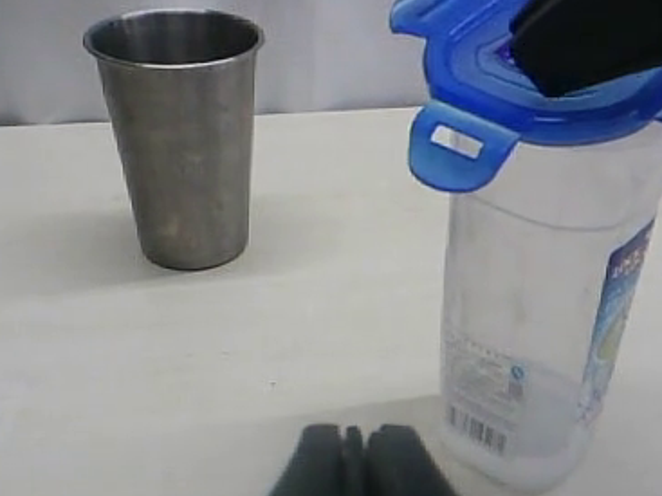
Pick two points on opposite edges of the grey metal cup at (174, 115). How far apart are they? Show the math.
True size ≈ 14.1 cm
Edges: (174, 11), (174, 267)
Apparent size = 267 - 11 = 256 px
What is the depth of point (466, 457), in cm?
38.2
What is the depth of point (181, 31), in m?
0.493
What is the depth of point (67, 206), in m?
0.565
